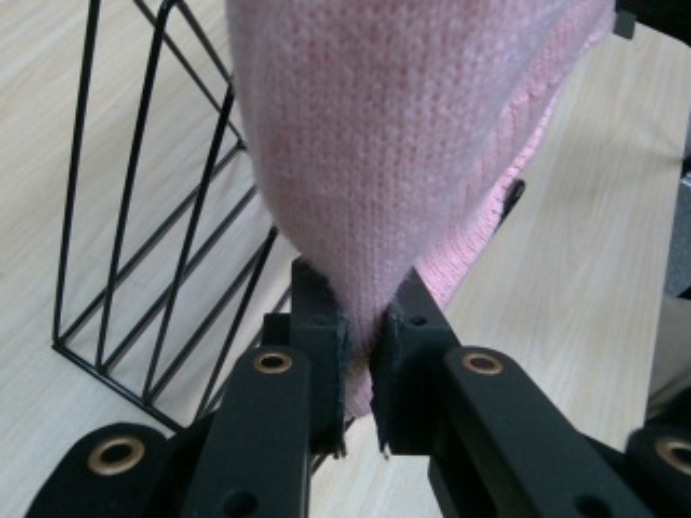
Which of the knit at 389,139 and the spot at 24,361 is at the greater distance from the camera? The spot at 24,361, I'd say.
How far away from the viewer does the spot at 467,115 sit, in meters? 0.069 meters.
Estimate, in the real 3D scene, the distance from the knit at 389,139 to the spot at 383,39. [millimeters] 14 millimeters
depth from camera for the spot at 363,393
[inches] Looks like 4.6 inches.
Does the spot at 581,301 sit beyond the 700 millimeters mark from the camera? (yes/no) no
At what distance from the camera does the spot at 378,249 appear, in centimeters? Roughly 8.3 centimeters.
